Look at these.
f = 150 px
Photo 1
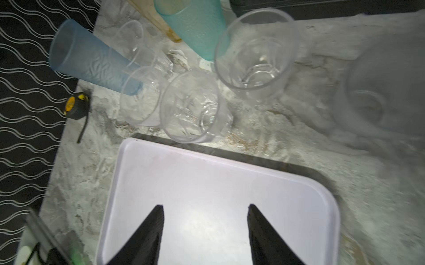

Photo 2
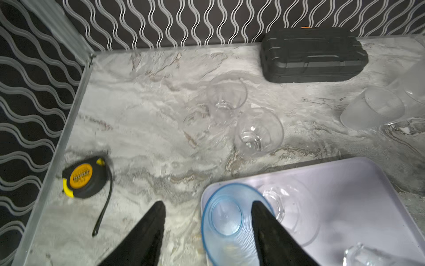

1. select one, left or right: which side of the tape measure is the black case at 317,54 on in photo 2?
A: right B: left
A
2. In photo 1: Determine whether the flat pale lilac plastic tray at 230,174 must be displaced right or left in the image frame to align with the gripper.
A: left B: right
A
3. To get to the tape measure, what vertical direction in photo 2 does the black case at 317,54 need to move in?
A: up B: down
B
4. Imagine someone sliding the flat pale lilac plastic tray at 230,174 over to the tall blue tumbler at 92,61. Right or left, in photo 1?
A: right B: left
B
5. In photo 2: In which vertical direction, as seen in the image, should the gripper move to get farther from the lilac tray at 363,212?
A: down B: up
B
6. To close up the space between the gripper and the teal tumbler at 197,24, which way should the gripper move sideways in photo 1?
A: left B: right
A
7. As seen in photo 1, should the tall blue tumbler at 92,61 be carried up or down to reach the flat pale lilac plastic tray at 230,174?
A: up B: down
B
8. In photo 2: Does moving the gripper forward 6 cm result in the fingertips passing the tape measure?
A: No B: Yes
A
